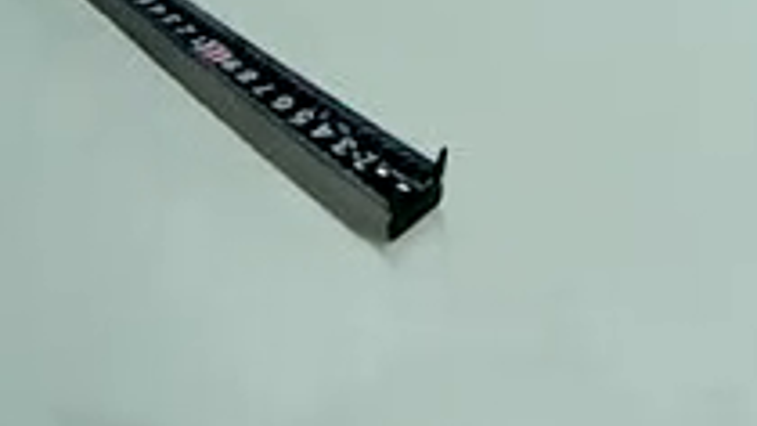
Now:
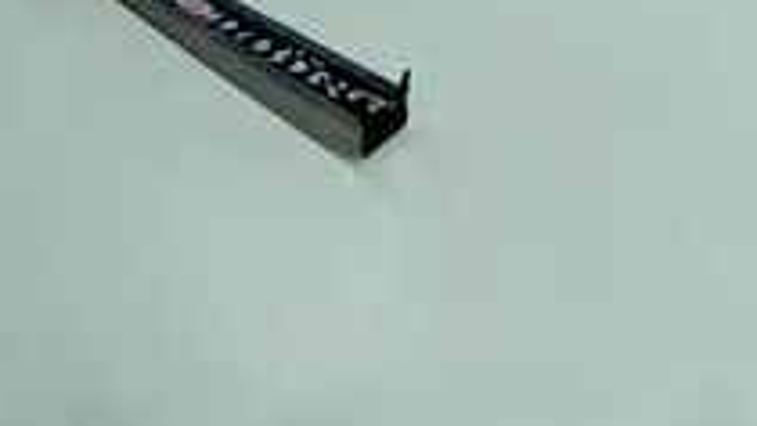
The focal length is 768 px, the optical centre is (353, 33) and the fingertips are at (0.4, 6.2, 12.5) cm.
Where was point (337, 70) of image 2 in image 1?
[365, 139]
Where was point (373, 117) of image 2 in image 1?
[403, 196]
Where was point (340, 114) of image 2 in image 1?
[367, 191]
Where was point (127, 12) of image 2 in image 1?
[139, 50]
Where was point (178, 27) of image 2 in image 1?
[194, 74]
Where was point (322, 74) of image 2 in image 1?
[348, 141]
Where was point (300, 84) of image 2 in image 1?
[325, 153]
